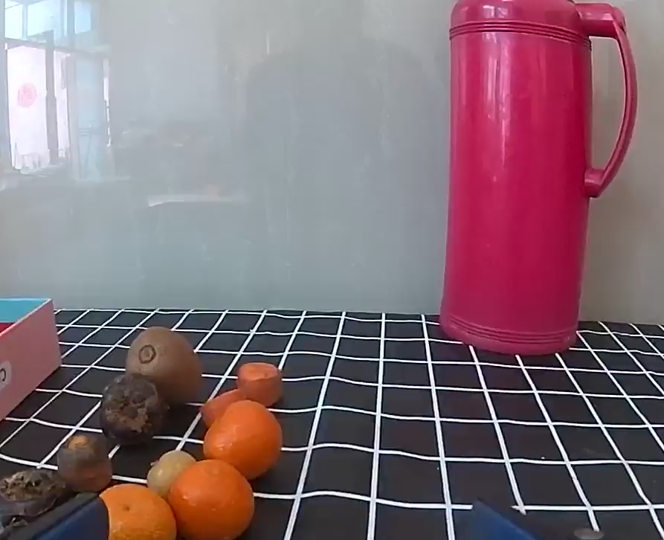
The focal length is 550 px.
- How far back from the lens is the spot at pixel x=384, y=270?
A: 86.3 cm
B: 60.3 cm
C: 29.4 cm
D: 42.1 cm
- B
- Which object lies further away from the lens, the spot at pixel x=140, y=201 or the spot at pixel x=160, y=395?
A: the spot at pixel x=140, y=201
B: the spot at pixel x=160, y=395
- A
- Not the pixel distance, the real one: how far is the spot at pixel x=350, y=365 from the spot at pixel x=116, y=117?
A: 39.5 cm
B: 21.0 cm
- A
- For my depth test, please say which of the spot at pixel x=198, y=392 and the spot at pixel x=116, y=117 is the farther object.
A: the spot at pixel x=116, y=117
B: the spot at pixel x=198, y=392
- A
- Depth reading at the spot at pixel x=350, y=365?
A: 68.7 cm
B: 44.6 cm
- B
- Taking depth into account, what's the distance between the spot at pixel x=198, y=392 and the spot at pixel x=140, y=201?
A: 29.9 cm
B: 14.6 cm
- A
